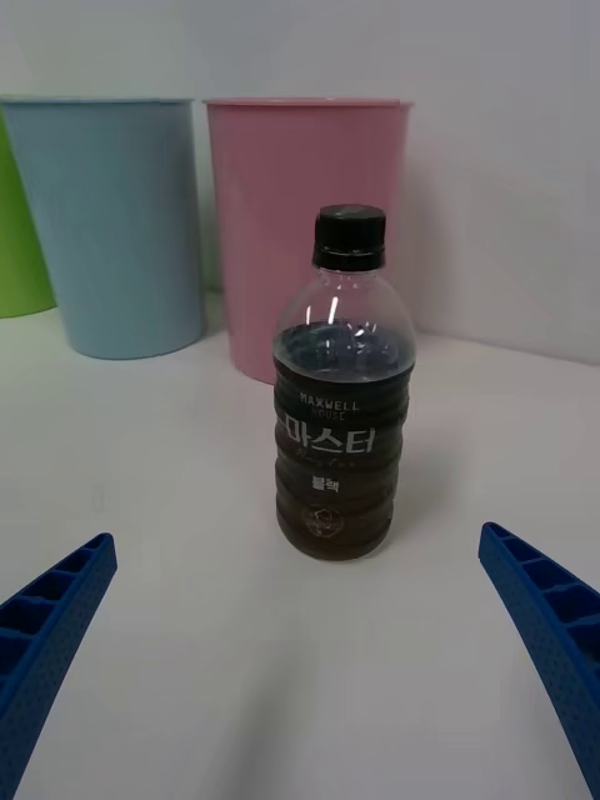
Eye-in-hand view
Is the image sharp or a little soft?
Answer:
The image is a little soft, with some blurring of fine detail.
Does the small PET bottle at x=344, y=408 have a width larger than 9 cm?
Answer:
No.
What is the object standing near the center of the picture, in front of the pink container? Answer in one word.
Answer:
Bottle
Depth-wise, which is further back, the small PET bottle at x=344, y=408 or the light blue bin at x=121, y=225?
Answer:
The light blue bin.
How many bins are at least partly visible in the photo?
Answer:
Three bins are at least partly visible.
